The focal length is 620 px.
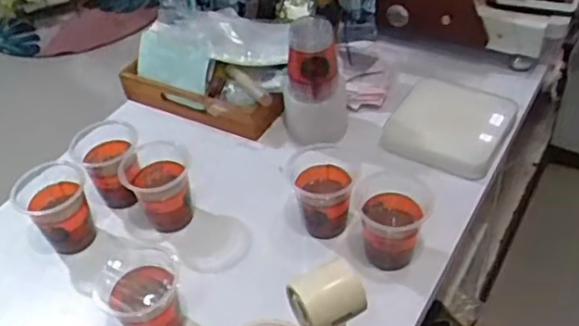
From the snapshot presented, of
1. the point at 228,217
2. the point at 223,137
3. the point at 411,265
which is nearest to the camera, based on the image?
the point at 411,265

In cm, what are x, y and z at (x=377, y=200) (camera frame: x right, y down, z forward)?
(10.8, 4.6, 75.1)

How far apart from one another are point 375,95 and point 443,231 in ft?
0.770

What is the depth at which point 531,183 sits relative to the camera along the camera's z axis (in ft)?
6.183

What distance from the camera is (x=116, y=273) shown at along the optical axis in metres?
0.663

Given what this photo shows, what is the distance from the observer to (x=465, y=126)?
2.918ft

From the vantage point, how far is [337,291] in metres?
0.572

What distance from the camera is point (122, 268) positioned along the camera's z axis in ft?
2.234

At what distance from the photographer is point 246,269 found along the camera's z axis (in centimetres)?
77.8

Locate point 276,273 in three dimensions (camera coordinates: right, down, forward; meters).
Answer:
(-0.017, 0.140, 0.782)

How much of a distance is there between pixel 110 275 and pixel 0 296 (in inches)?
8.10

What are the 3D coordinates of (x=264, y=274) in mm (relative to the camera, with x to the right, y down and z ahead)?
(-32, 141, 781)

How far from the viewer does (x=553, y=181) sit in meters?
1.892

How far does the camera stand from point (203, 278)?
2.533ft

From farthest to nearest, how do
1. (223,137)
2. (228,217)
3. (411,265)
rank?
(223,137)
(228,217)
(411,265)

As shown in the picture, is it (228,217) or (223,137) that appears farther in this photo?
(223,137)

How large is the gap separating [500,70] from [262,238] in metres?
0.497

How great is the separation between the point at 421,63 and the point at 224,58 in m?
0.335

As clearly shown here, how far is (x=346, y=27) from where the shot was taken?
3.331 ft

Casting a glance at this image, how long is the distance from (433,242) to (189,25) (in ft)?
1.652

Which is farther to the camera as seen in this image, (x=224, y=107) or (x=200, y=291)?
(x=224, y=107)

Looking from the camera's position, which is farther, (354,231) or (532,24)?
(532,24)

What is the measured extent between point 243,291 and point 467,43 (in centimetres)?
55.2
